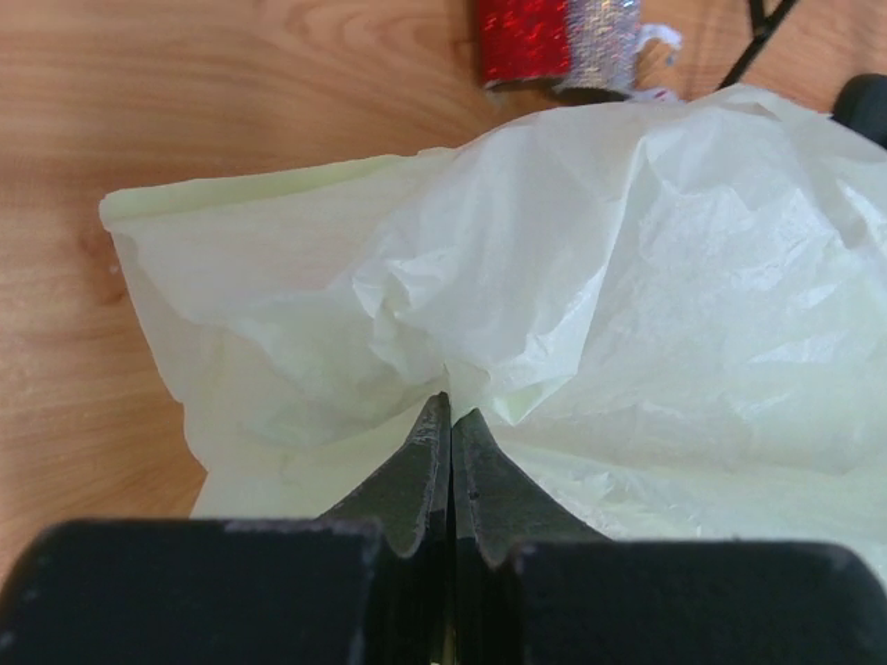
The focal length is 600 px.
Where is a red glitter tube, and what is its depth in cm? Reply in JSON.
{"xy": [509, 42], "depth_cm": 25.1}
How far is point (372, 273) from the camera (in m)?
0.127
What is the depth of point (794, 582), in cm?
3.2
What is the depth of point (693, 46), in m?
0.353
